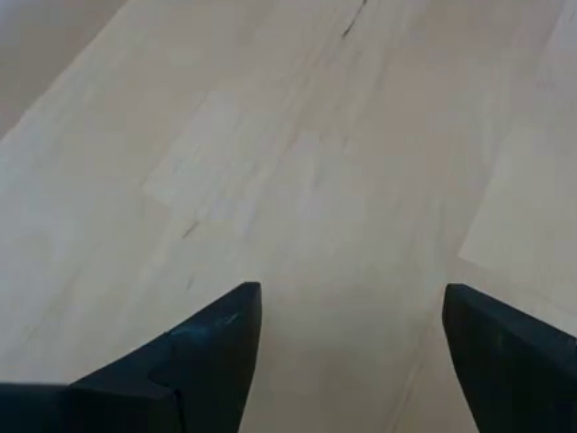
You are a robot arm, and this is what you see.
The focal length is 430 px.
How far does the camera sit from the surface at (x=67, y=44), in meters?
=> around 0.151 m
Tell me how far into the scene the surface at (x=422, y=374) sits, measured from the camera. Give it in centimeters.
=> around 11.6 cm
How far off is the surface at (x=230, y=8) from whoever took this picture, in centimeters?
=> around 15.9 cm
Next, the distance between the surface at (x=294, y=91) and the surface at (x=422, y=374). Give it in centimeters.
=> around 9.7 cm
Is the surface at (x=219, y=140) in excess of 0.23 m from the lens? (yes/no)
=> no
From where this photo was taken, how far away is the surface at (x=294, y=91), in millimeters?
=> around 147 mm
